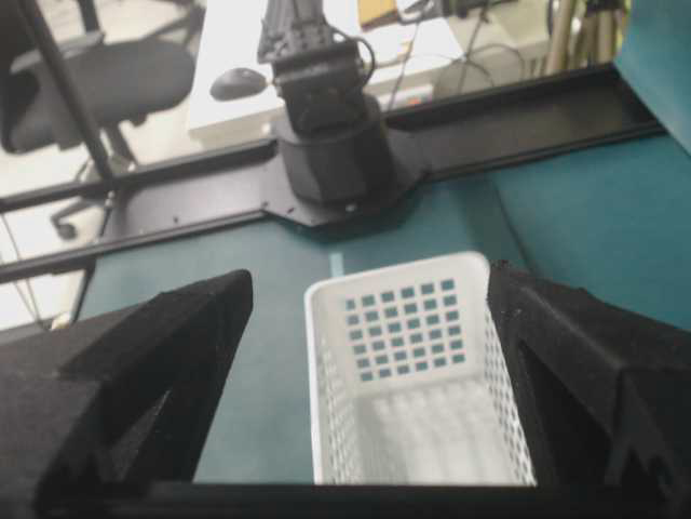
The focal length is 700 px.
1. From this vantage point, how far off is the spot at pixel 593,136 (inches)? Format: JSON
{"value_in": 31.3}
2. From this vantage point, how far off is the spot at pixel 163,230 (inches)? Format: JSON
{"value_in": 32.4}
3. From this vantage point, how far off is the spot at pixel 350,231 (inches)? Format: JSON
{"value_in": 29.9}
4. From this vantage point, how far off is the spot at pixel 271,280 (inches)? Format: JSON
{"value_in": 28.6}
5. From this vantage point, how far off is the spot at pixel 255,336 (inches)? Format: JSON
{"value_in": 26.3}
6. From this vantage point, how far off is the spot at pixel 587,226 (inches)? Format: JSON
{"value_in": 27.2}
